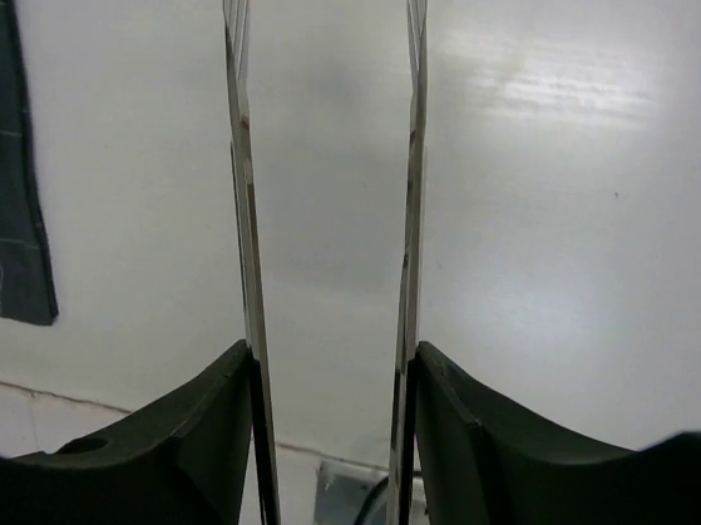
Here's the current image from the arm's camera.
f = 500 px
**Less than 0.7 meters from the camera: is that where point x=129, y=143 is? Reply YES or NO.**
YES

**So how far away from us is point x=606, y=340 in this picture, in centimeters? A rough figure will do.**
35 centimeters

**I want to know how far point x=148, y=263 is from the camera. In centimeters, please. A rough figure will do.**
39 centimeters

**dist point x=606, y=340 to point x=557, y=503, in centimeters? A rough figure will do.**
34 centimeters

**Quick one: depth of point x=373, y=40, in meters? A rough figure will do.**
0.31 meters

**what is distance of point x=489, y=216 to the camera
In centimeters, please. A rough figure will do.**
33 centimeters

